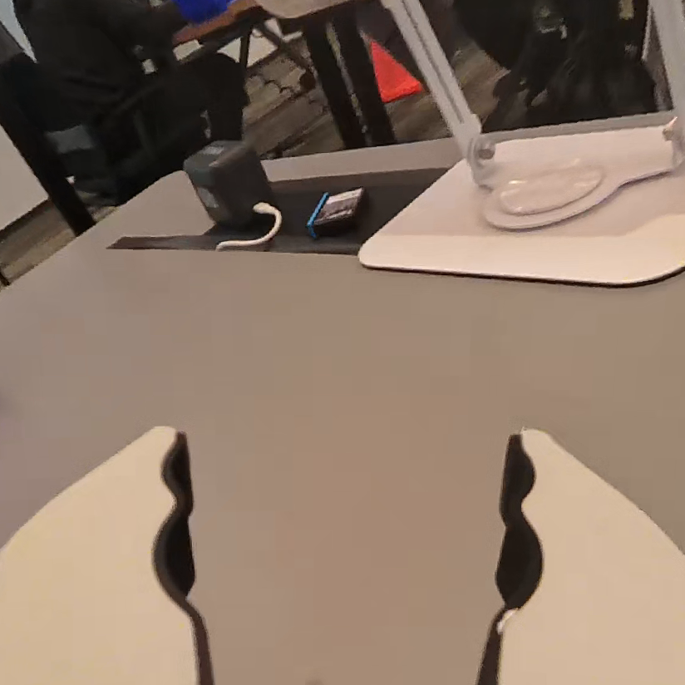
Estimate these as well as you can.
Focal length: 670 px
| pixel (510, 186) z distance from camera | 46 cm |
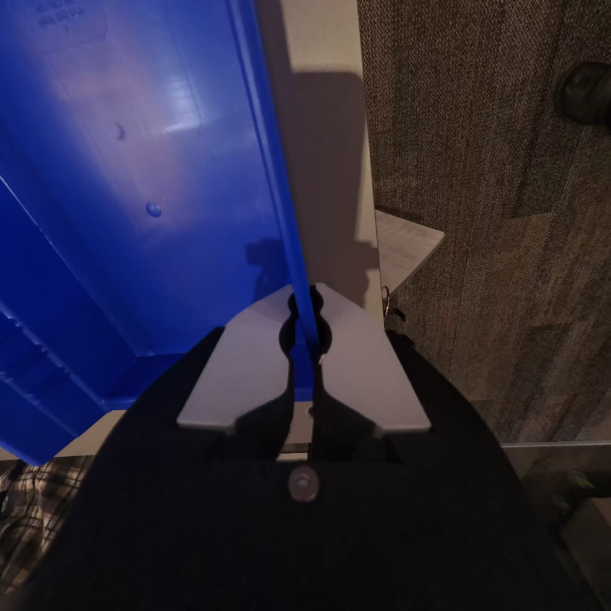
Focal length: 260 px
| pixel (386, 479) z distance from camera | 5 cm |
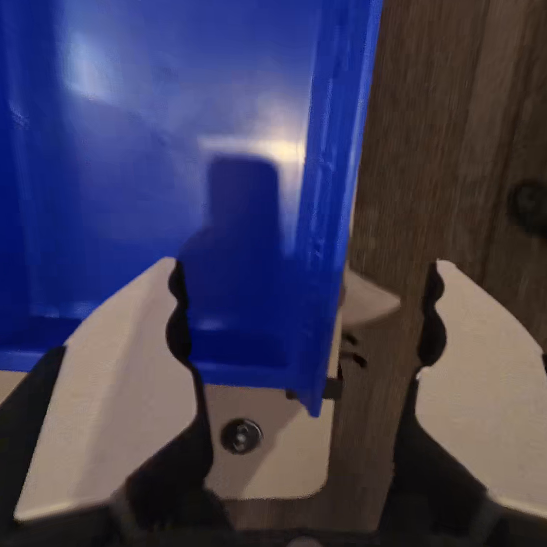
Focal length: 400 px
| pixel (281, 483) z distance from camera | 34 cm |
